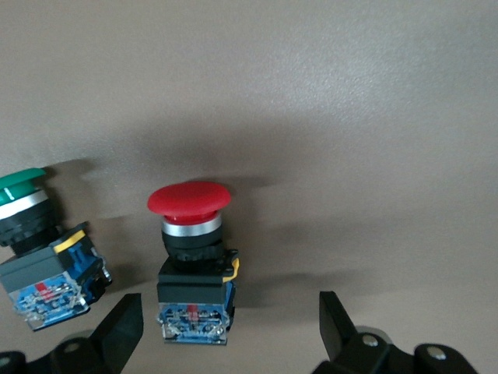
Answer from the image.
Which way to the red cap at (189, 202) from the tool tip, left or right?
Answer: left
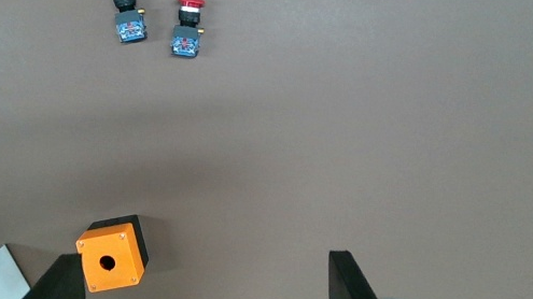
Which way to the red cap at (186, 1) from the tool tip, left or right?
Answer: left
